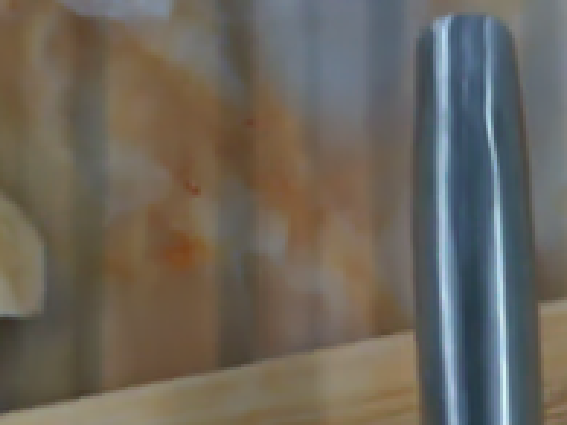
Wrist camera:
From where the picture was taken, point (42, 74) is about 37.1 cm away.
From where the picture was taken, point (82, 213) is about 36.0 cm away.
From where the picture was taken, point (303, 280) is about 33.8 cm away.
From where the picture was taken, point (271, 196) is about 34.4 cm away.
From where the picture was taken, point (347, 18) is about 34.7 cm away.
